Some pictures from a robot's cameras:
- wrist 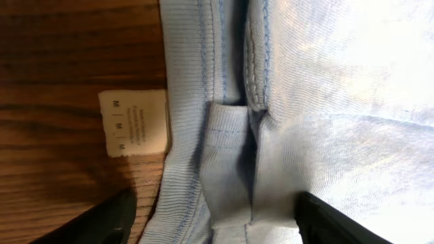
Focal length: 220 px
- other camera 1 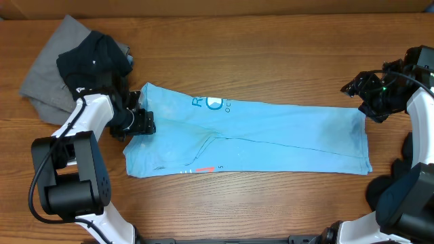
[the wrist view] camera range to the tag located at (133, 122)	8.5 cm
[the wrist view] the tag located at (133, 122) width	2.4 cm
